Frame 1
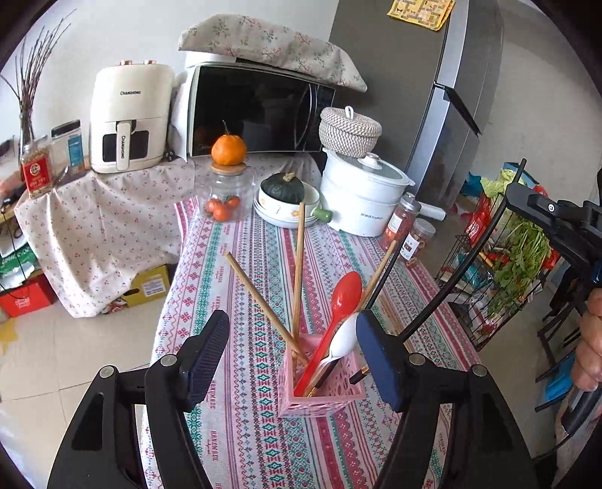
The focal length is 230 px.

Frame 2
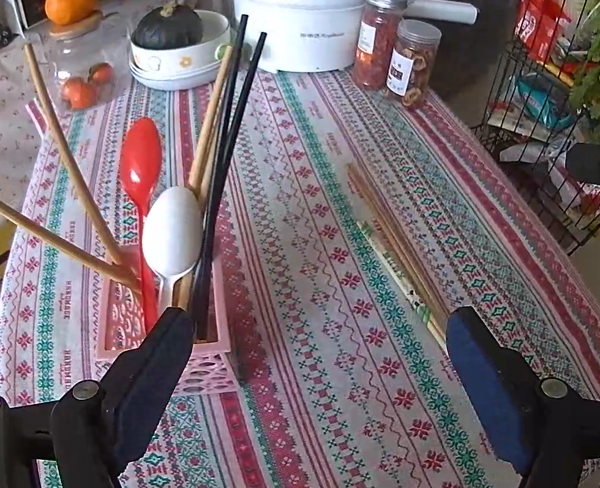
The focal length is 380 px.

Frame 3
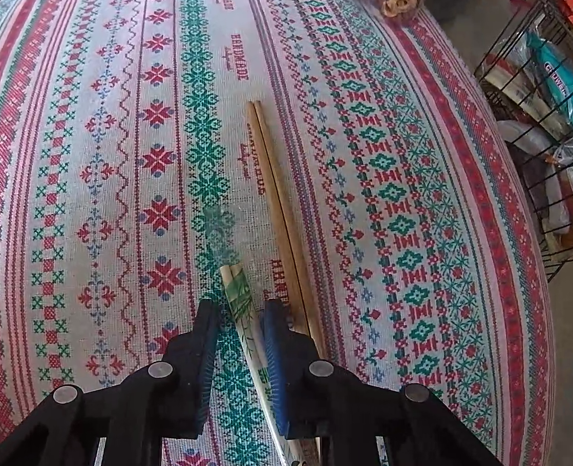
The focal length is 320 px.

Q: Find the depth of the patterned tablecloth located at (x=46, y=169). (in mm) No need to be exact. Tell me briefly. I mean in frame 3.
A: It's 125 mm away.
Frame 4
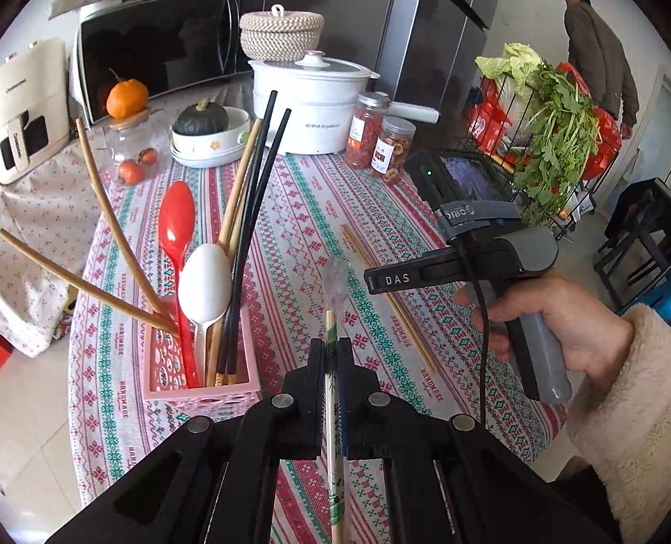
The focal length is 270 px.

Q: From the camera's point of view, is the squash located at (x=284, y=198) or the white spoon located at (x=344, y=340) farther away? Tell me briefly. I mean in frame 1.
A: The farther one is the squash.
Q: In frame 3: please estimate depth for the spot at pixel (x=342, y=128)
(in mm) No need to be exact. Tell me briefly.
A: Maybe 166 mm.
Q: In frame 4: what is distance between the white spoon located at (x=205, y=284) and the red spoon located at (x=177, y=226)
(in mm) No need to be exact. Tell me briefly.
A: Looks like 39 mm.
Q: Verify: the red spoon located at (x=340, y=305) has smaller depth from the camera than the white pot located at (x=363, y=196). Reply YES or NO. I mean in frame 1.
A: YES
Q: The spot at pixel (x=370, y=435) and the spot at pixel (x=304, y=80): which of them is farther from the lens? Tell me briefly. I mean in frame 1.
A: The spot at pixel (x=304, y=80), it's more distant.
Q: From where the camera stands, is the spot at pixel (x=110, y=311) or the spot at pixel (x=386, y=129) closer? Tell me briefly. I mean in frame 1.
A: The spot at pixel (x=110, y=311), it seems.
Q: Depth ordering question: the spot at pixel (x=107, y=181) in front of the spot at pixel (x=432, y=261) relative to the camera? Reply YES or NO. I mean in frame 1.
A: YES
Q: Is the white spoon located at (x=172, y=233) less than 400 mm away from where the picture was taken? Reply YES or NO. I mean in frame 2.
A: YES
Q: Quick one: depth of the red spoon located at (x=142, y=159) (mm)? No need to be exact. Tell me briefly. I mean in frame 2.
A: About 185 mm.
